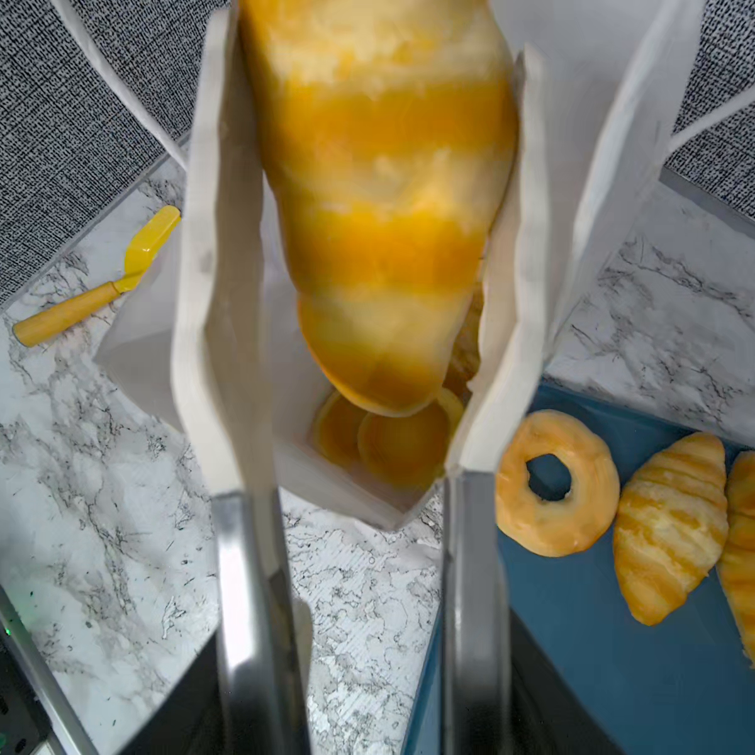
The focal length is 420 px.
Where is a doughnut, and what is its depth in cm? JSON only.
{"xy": [553, 528], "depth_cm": 32.1}
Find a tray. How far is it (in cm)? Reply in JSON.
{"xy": [667, 685], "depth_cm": 30.8}
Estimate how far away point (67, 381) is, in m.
0.440
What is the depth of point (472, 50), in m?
0.081
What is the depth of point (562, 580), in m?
0.334
